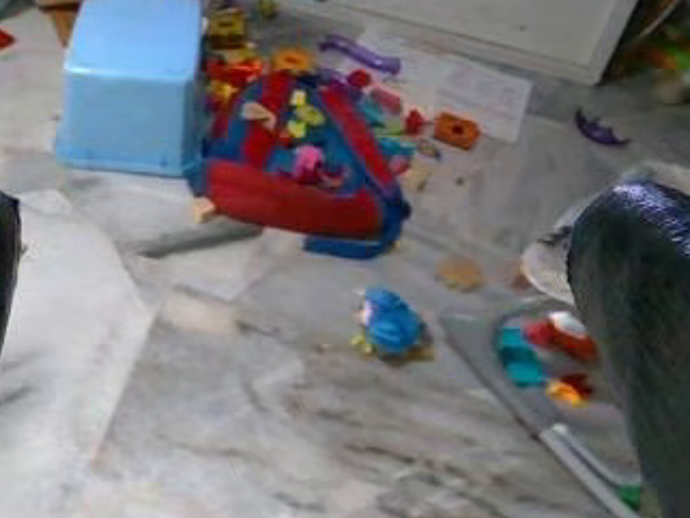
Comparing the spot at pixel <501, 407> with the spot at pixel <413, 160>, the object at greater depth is the spot at pixel <413, 160>.
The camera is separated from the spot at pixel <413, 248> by 133.8 cm.
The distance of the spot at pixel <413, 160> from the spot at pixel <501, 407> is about 48.9 cm.
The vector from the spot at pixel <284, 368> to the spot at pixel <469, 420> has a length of 23.5 cm.
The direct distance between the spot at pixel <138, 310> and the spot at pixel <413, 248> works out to 43.0 cm.
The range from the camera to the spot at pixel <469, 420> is 113.4 cm.
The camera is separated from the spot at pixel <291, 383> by 111.2 cm.
